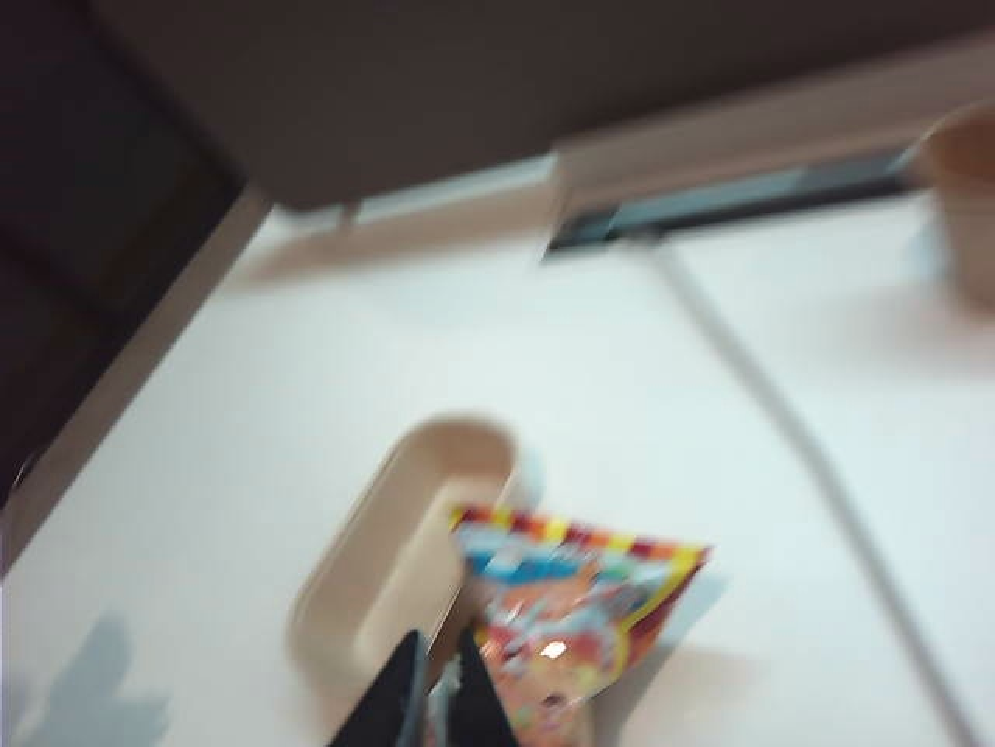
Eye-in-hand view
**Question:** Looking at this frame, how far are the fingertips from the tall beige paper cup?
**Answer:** 418 mm

